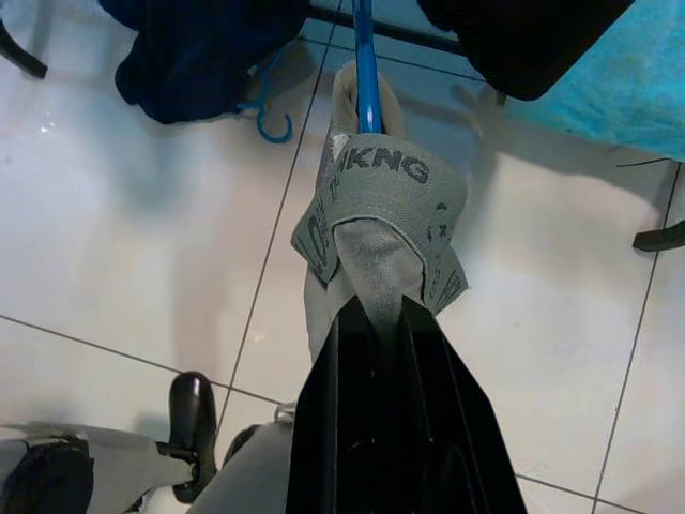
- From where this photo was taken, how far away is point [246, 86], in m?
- 0.677 m
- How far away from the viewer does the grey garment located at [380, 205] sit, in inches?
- 4.9 in
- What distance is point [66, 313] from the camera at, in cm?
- 70.2 cm
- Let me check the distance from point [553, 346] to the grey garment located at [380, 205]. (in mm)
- 645 mm
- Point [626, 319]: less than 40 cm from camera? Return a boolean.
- false
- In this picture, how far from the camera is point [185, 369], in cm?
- 67.7 cm
